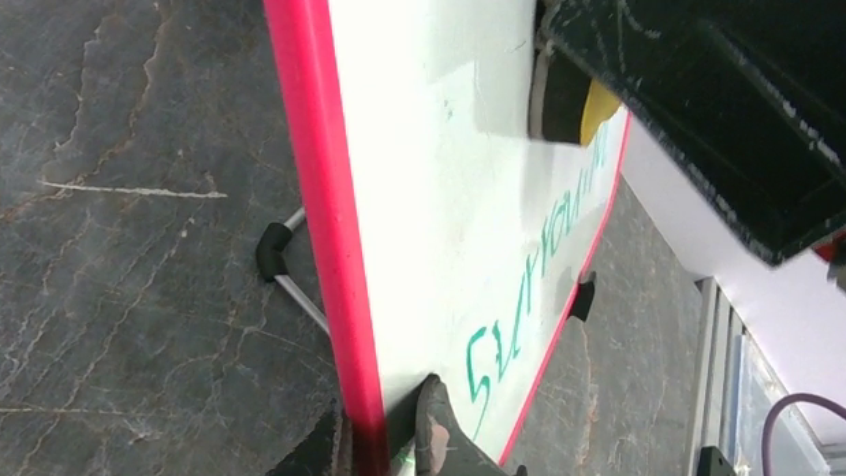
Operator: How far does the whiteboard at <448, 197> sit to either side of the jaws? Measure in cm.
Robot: 1.4cm to the right
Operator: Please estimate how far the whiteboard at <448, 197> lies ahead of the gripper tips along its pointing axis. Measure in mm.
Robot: 16mm
